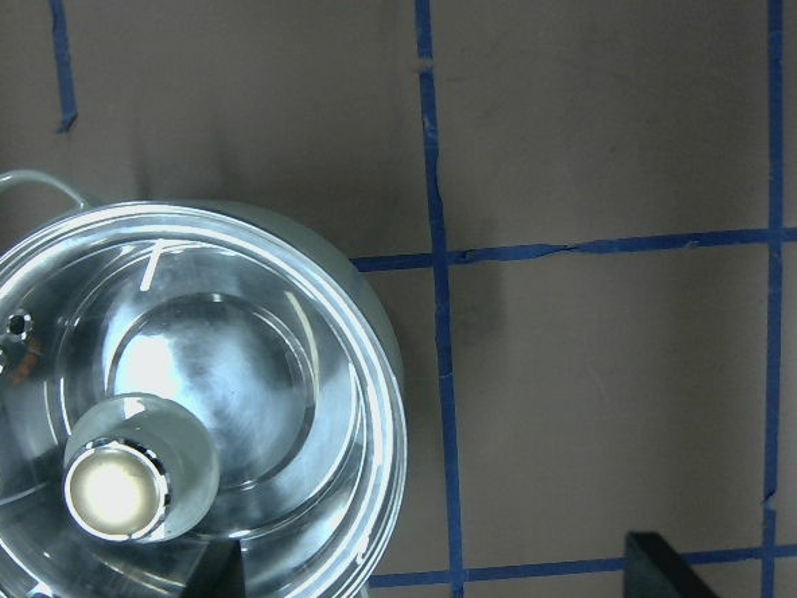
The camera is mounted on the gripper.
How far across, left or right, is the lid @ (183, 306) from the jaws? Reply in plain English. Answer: Centering the tool tip on the lid @ (183, 306) calls for a sideways translation of 14.0 cm left.
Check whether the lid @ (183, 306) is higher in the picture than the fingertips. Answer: Yes.
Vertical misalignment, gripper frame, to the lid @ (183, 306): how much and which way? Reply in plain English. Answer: In the wrist view, the vertical jog that puts the tool tip in line with the lid @ (183, 306) is 4.7 cm up.
